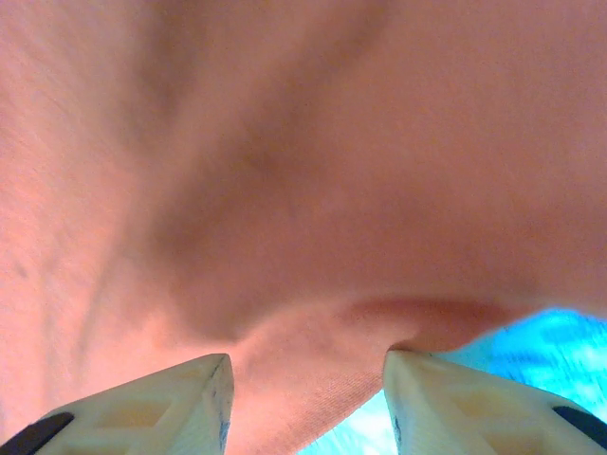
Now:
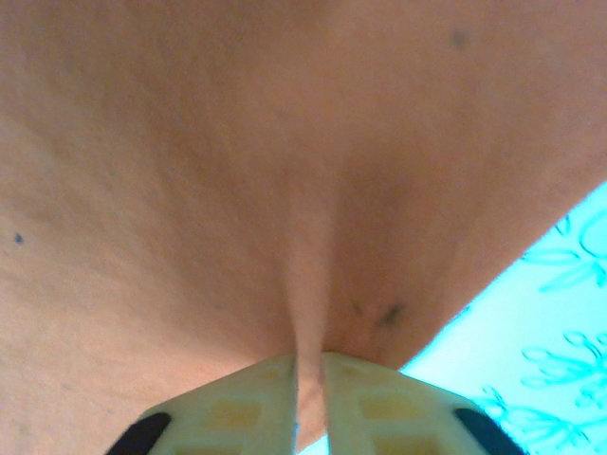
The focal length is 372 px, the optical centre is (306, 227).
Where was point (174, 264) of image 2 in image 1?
[432, 294]
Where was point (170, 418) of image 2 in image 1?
on the gripper
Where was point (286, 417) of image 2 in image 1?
on the gripper
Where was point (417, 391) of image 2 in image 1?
on the gripper
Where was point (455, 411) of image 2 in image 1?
on the gripper
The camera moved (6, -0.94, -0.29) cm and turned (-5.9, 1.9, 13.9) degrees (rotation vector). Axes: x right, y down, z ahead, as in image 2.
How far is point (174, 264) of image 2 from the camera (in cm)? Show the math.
In image 1: (432, 294)
Lens distortion: small
With the camera's turn undone = (432, 294) rotated by (5.9, -1.9, -13.9) degrees = (425, 225)
Shift in x = 425 - 174 = 251 px
Pixels from centre = 425 - 306 = 119 px
Depth = (focal length × move right - pixels from centre × move ahead) / shift = (372 × 6 - 119 × (-0.29)) / 251 = (2232 - (-34.51)) / 251 = 2266.51 / 251 = 9.0 cm
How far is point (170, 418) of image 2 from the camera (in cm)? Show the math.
In image 1: it moves with the camera, so can't triangulate
Depth ≈ 6.2 cm
